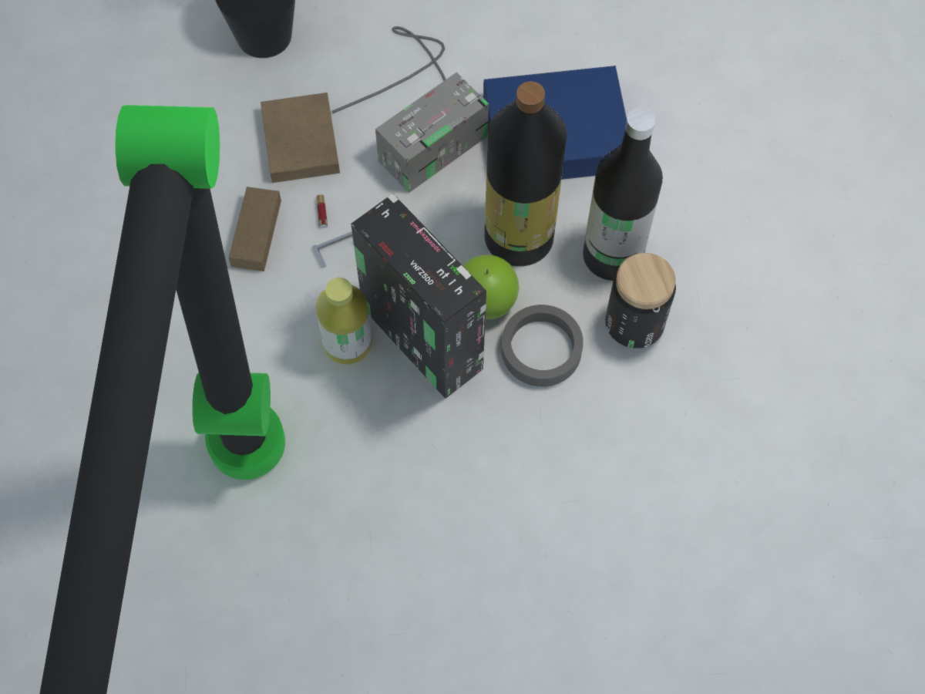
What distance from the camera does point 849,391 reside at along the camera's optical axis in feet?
5.64

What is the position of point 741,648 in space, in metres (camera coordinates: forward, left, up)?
(1.590, -0.310, -0.335)

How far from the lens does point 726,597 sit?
1.61 m

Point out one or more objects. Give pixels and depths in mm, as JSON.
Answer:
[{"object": "box", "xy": [300, 137], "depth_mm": 1838}]

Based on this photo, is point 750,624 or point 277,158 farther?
point 277,158

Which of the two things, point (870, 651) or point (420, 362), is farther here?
point (420, 362)

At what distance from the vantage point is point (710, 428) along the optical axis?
1699 mm

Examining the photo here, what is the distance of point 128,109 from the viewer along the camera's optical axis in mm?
1197

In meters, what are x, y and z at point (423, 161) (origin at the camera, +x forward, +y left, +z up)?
(1.793, 0.049, 0.232)

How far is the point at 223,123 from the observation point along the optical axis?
187.5cm

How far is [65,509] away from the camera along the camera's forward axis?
5.428 ft

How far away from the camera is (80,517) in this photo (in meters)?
1.16

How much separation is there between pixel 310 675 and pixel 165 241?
600 mm

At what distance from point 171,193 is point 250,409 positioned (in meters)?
0.40

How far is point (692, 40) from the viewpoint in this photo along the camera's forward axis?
1.93 metres

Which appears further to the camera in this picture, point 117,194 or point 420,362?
point 117,194

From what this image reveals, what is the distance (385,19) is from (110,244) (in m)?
0.48

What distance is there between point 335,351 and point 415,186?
26.2 centimetres
